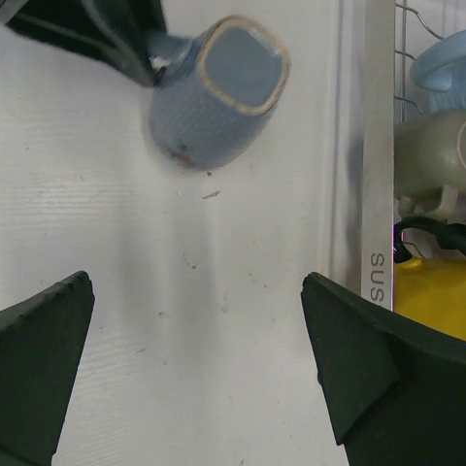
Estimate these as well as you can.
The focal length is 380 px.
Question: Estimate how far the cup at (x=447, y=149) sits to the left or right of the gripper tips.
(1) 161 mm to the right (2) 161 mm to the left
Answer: 1

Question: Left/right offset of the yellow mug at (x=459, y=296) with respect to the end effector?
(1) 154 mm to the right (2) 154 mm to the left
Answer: 1

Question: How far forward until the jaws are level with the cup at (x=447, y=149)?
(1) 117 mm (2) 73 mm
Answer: 1

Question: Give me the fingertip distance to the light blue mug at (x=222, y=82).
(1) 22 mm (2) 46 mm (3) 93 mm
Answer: 3

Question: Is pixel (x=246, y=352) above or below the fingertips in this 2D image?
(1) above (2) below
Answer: 2

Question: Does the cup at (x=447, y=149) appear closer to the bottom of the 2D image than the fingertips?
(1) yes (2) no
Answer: 2

